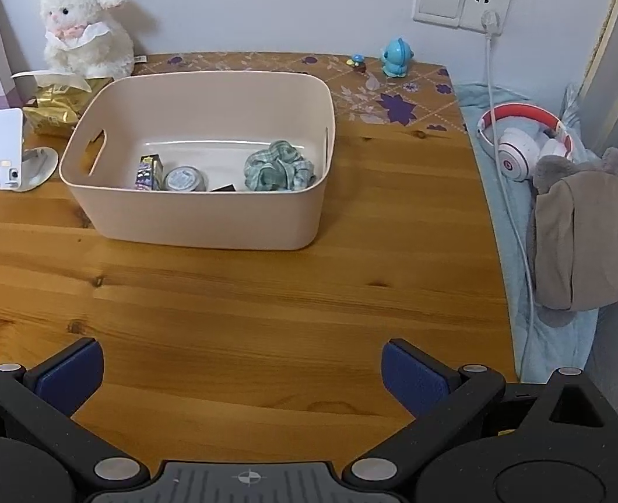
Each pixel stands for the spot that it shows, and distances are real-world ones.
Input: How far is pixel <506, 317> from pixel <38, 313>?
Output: roughly 54.3 cm
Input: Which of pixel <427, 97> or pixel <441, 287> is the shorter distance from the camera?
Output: pixel <441, 287>
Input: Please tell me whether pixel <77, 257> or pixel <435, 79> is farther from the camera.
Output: pixel <435, 79>
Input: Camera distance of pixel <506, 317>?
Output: roughly 47.3 cm
